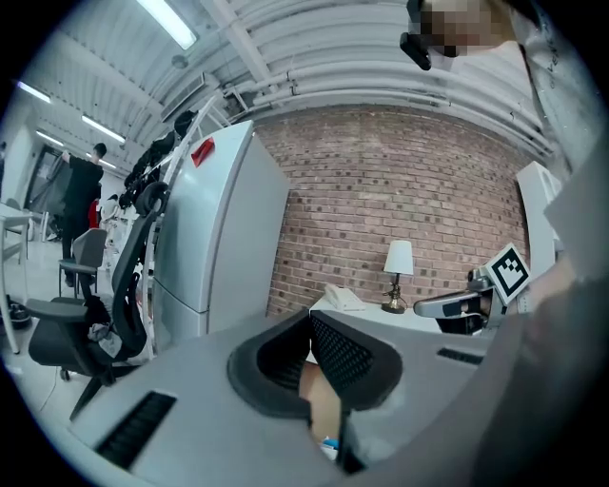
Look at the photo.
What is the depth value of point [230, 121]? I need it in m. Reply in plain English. Looking through the camera, point [230, 121] is about 1.402 m away.
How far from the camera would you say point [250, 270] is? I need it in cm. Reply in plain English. Point [250, 270] sits 71.7 cm from the camera.
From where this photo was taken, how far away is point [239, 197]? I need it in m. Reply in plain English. The camera is separated from point [239, 197] by 0.572 m.
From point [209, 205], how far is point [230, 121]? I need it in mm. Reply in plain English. As the crow flies, point [209, 205] to point [230, 121] is 1809 mm.
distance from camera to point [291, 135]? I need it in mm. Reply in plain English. The estimated depth of point [291, 135] from the camera is 1210 mm.
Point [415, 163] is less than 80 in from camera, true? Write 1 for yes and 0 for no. 1
